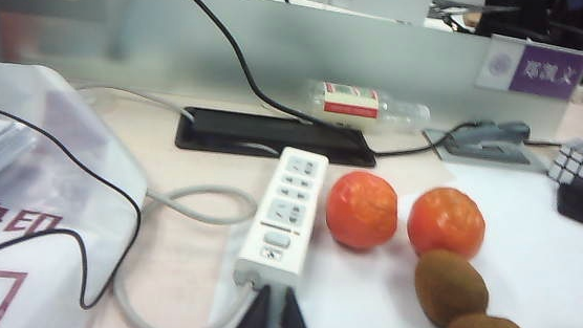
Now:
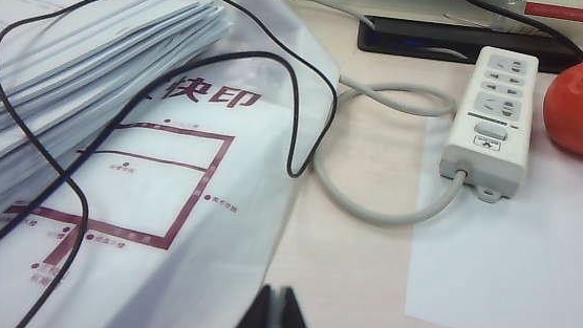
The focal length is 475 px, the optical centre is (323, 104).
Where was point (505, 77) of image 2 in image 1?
[298, 180]
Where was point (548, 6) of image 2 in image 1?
[342, 105]
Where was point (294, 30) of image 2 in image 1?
[102, 144]
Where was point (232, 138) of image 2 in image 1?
[24, 275]
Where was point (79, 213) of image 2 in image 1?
out of view
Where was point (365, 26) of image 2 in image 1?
[185, 120]
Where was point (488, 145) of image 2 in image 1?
[272, 255]
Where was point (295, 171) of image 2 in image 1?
[89, 303]
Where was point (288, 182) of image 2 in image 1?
[83, 315]
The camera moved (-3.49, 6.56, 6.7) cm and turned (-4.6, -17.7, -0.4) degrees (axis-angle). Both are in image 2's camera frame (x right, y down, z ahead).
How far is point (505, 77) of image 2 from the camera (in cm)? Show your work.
Same point in image 1: (298, 180)
Lens distortion: small
Without the rotation = (298, 180) rotated by (4.6, 17.7, 0.4) degrees = (447, 143)
Parallax in y = 143 - 77 = 66 px
Pixels from centre = 143 - 104 = 39 px
Depth = (focal length * move down - pixels from centre * move ahead) / parallax = (475 * 6.56 - 39 * 6.7) / 66 = (3116 - 261.3) / 66 = 2854.7 / 66 = 43.3 cm
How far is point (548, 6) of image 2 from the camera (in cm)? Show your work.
Same point in image 1: (342, 105)
Lens distortion: small
Without the rotation = (342, 105) rotated by (4.6, 17.7, 0.4) degrees = (496, 66)
Parallax in y = 66 - 6 = 60 px
Pixels from centre = 66 - 104 = -38 px
Depth = (focal length * move down - pixels from centre * move ahead) / parallax = (475 * 6.56 - (-38) * 6.7) / 60 = (3116 - (-254.6)) / 60 = 3370.6 / 60 = 56.2 cm
